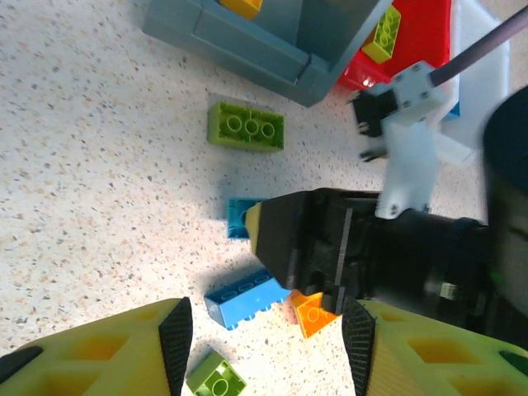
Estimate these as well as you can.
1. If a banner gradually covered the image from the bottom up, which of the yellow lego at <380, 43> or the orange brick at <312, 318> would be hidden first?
the orange brick
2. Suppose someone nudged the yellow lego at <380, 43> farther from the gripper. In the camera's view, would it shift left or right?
right
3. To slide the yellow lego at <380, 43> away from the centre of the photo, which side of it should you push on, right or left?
left
